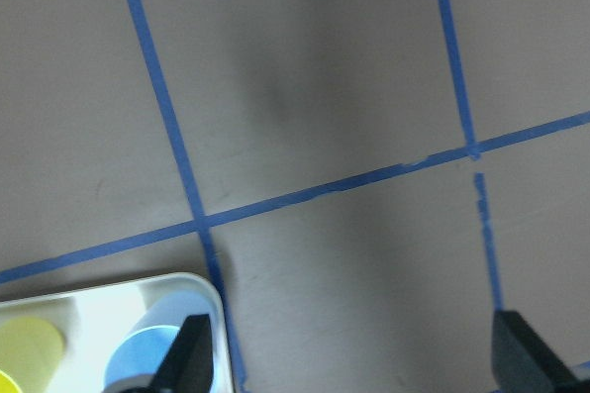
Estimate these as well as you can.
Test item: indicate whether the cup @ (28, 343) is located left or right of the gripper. Left
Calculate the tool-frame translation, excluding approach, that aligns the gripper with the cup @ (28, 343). Left: 230 millimetres; down: 105 millimetres
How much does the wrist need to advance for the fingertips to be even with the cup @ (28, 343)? 174 millimetres
